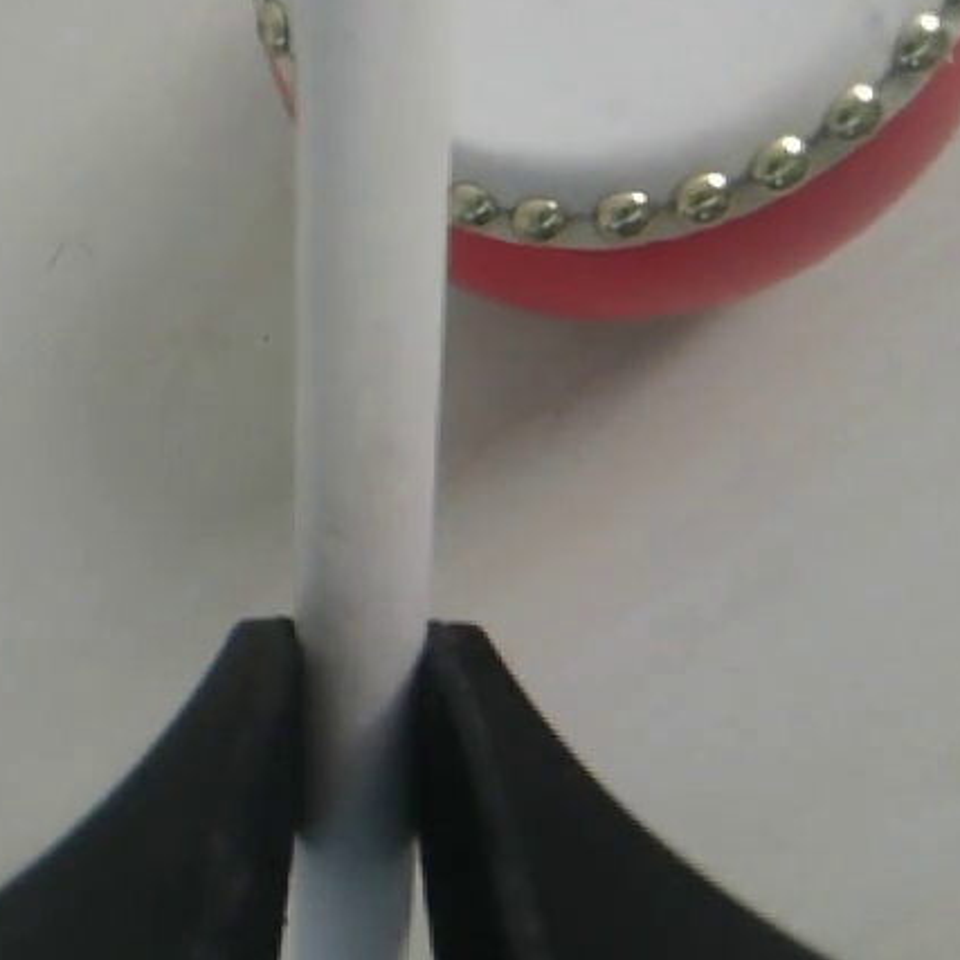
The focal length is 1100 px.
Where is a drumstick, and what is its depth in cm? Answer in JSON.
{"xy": [374, 43], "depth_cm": 8.8}
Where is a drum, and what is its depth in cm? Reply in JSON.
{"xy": [700, 100], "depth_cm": 16.4}
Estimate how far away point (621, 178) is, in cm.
16.9
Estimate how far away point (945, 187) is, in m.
0.249
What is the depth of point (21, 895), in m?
0.068
